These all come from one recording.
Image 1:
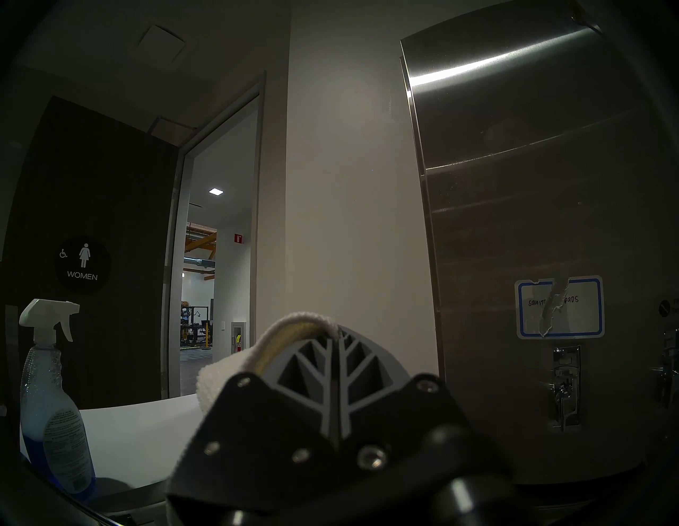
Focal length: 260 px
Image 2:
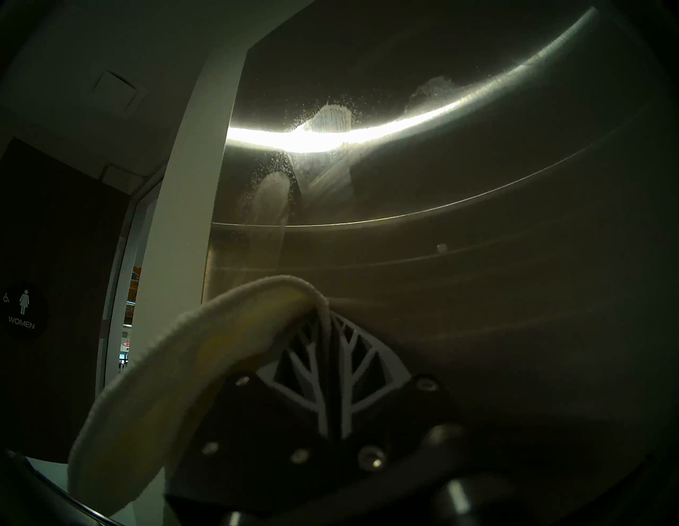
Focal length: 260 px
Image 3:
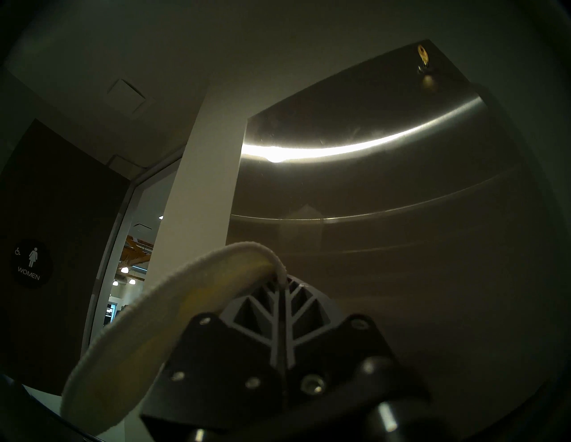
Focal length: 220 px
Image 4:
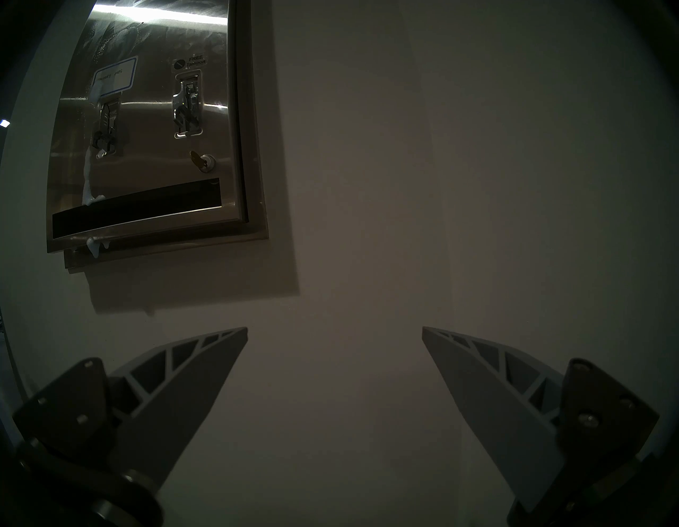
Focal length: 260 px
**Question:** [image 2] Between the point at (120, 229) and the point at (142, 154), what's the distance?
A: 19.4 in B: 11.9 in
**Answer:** A

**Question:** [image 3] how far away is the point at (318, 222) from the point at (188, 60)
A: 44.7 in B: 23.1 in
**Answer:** A

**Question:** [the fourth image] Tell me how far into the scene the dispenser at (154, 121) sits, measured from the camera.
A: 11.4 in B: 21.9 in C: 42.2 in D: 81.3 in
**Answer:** A

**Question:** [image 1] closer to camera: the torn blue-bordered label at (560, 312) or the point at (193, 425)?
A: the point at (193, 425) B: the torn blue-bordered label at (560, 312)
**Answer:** B

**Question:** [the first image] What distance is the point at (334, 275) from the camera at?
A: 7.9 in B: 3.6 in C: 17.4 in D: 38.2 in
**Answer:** C

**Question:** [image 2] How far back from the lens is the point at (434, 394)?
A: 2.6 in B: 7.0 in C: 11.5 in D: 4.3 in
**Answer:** A

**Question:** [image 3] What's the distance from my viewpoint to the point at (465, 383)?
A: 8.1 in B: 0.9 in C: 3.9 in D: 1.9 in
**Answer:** C

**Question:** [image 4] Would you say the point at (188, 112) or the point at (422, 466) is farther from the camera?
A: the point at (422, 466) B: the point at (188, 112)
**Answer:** A

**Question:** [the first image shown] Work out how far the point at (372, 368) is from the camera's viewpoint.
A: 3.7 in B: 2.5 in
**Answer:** A

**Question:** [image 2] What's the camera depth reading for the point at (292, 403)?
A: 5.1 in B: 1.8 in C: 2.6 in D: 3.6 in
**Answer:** C

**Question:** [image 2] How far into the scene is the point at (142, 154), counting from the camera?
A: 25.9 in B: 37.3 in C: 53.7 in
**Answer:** C

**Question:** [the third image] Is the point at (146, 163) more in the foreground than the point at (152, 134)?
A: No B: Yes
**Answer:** A

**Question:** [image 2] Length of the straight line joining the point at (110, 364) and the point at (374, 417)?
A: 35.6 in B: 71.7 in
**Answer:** B

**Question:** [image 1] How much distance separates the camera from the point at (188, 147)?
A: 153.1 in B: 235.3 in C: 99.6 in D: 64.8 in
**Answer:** D

